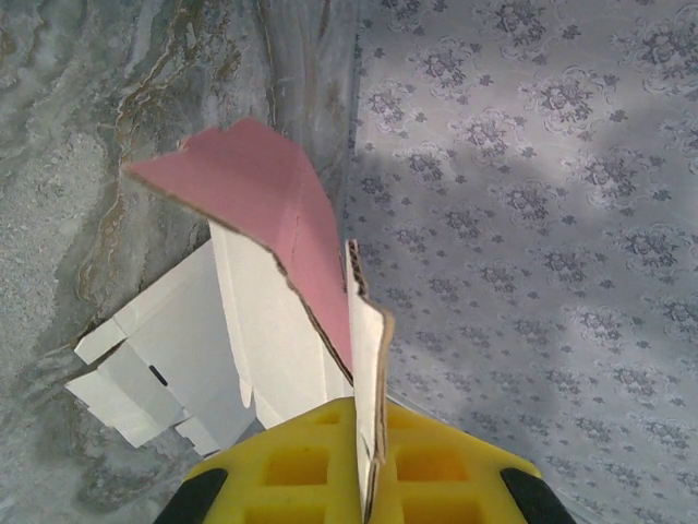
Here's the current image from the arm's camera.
Q1. Tell me if the spot at pixel <495, 264> is nearer to the camera than 0.26 m. Reply YES or NO.
A1. NO

Q2. Is it the spot at pixel <539, 381> or the spot at pixel <82, 292> that's farther from the camera? Reply in plain English.
A2. The spot at pixel <539, 381>.

Q3. Relative to the spot at pixel <159, 123>, how far back does the spot at pixel <161, 487> sit? Reply in plain English.
A3. Around 0.202 m deeper.

Q4. Give me the depth of the spot at pixel <410, 137>. Reply in plain English.
A4. I'd say 0.522 m.

Q5. What is the Euclidean distance between the spot at pixel <82, 292> and the spot at pixel <495, 264>? Reply in plain English.
A5. I'd say 0.450 m.

Q6. Distance, the spot at pixel <410, 137> to the spot at pixel <161, 487>? Reply in plain English.
A6. 0.523 m

Q7. I need the actual distance from the spot at pixel <159, 123> to the spot at pixel <539, 381>, not the on-screen one. Reply in plain English.
A7. ~0.574 m

Q8. What's the range from the camera to the spot at pixel <625, 447>? Reply in plain English.
A8. Somewhere near 0.583 m.

